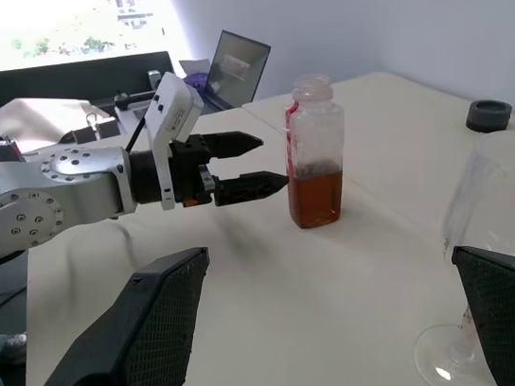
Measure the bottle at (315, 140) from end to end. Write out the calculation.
Real span ~ 15.4 cm
Edge pixels: (313, 74), (318, 226)
Span in pixels = sqrt((318 - 313)**2 + (226 - 74)**2) = 152 px
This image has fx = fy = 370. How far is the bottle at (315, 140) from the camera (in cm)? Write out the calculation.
Distance from the camera = focal length * real span / span in pixels = 370 * 15.4 / 152 = 37.5 cm
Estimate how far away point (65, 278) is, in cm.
36.0
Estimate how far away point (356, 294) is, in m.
0.327
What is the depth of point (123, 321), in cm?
6.4
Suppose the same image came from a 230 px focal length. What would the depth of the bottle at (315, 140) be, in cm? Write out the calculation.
Distance from the camera = focal length * real span / span in pixels = 230 * 15.4 / 152 = 23.3 cm
